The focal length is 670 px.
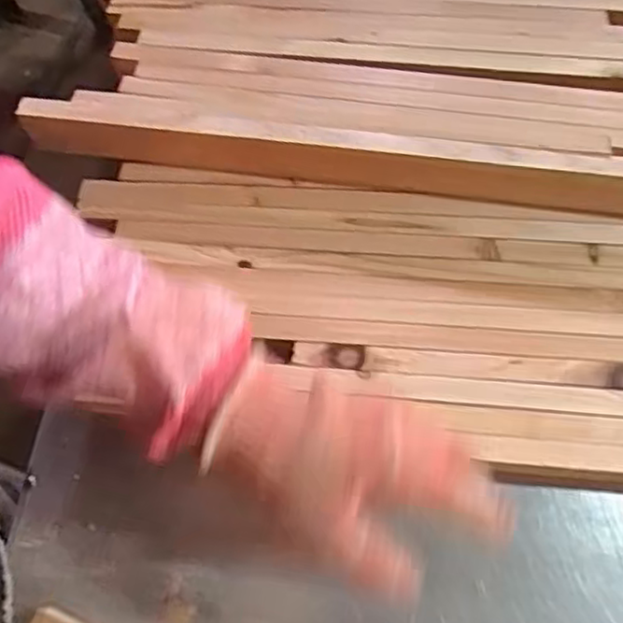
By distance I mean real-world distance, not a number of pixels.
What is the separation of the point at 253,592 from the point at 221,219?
279 mm

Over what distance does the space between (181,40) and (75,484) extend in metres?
0.376

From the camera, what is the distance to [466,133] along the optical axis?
512 mm

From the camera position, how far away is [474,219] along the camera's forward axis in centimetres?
53.3

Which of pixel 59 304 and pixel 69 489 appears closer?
pixel 59 304

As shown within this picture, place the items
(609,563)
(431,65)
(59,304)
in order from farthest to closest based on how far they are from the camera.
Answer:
(431,65), (609,563), (59,304)

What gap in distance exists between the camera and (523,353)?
0.496 meters

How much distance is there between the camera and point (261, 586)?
20.07 inches

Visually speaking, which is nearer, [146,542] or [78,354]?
[78,354]

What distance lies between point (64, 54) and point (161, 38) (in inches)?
51.48

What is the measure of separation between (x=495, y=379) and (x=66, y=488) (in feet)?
1.080

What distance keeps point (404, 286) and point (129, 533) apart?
274 mm

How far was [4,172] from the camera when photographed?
357 mm

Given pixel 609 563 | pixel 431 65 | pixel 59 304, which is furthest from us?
pixel 431 65

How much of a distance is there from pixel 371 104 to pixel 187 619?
0.409m

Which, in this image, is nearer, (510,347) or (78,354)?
(78,354)

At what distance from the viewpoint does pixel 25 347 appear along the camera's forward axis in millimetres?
351

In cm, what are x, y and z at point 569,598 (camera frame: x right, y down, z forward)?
(18.3, 20.0, 49.8)

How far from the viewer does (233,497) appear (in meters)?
0.525

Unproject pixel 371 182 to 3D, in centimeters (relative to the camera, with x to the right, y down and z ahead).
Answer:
(5.0, -10.8, 54.5)

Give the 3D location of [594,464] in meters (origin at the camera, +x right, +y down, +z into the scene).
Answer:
(0.194, 0.103, 0.469)

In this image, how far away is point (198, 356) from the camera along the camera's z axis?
343 mm

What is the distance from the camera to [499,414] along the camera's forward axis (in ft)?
1.582
